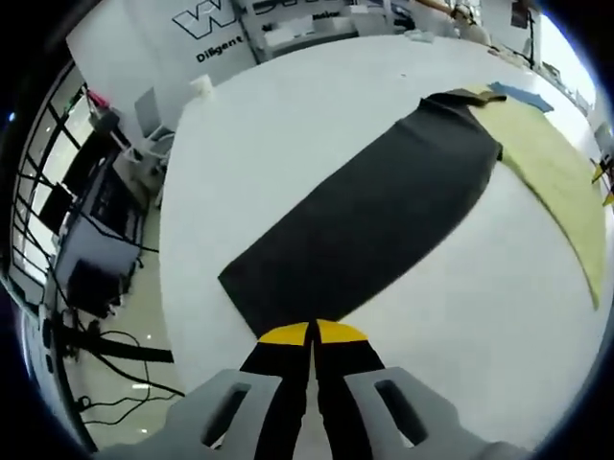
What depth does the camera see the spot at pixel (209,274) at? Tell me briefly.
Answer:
Looks like 17.3 centimetres.
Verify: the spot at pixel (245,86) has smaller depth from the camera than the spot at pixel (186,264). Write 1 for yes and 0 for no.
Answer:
0
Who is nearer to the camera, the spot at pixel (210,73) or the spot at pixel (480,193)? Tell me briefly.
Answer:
Should be the spot at pixel (480,193).
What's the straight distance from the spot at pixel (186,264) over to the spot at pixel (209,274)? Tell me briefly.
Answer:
Straight line: 4.0 centimetres.
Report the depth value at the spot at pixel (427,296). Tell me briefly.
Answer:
Close to 12.0 centimetres.
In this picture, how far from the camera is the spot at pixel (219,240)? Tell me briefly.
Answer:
Close to 19.0 centimetres.
